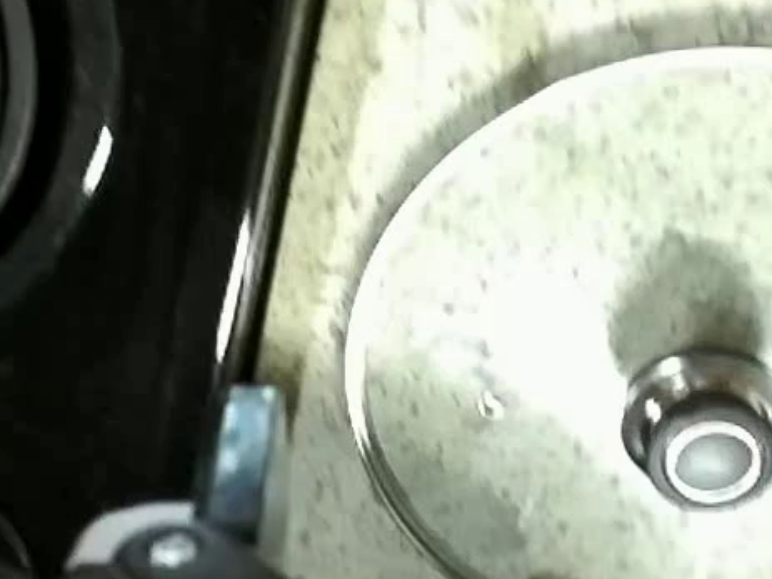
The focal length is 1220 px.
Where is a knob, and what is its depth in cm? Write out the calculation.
Pixel: (701, 402)
Opposite edges: (692, 505), (714, 352)
Apparent size = √((714 - 692)² + (505 - 352)²) = 155 px
True size ≈ 5.8 cm
Depth = focal length × true size / apparent size = 1220 × 5.8 / 155 = 45.7 cm
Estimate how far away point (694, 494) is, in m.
0.425
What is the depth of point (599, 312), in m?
0.457
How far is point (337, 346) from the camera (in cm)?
47.5
